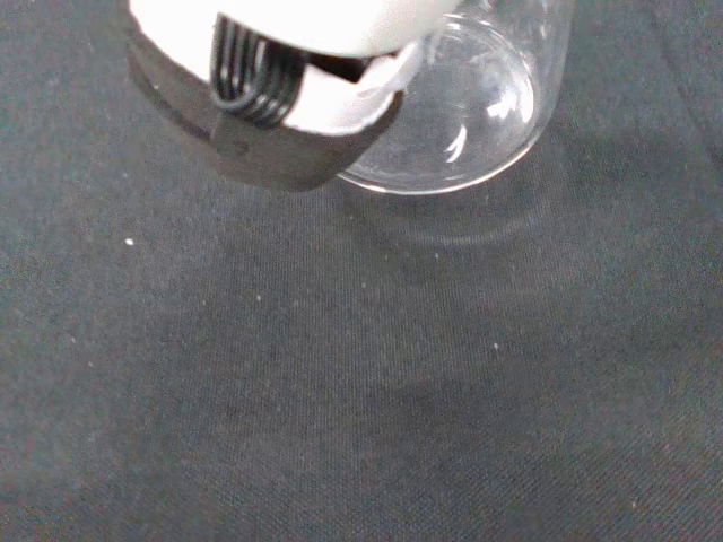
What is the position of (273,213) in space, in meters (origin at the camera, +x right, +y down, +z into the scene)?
(-0.022, -0.014, 0.167)

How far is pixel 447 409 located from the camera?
0.453 ft

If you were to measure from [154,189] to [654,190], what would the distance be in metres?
0.122

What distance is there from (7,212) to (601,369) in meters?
0.144

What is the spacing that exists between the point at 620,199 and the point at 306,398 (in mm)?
87

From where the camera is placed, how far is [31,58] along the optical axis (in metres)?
0.204

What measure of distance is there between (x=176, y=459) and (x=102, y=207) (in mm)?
70

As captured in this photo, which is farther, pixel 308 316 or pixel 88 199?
pixel 88 199

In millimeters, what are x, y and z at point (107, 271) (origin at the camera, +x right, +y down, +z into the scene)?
(-59, 0, 160)

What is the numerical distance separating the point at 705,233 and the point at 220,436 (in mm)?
115

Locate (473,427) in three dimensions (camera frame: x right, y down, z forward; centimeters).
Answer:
(2.1, 3.1, 13.6)

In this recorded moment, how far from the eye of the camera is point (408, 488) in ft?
0.427

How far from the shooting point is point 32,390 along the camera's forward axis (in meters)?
0.145

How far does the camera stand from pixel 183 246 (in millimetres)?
163

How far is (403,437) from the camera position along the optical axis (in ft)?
0.444

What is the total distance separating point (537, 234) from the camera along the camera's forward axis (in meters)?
0.159

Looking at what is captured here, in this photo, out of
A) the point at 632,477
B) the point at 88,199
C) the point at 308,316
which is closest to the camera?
the point at 632,477

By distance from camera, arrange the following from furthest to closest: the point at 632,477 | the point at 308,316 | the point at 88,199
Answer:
the point at 88,199 > the point at 308,316 > the point at 632,477

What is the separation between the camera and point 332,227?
163 mm

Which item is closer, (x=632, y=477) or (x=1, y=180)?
(x=632, y=477)

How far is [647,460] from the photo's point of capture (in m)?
0.130

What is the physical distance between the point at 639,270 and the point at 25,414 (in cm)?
13.3

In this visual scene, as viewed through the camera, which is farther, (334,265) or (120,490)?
(334,265)
